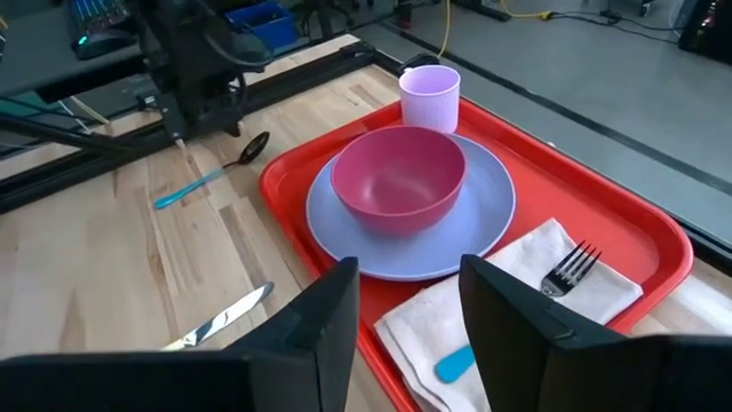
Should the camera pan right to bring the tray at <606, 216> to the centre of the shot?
yes
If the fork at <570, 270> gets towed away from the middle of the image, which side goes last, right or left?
left
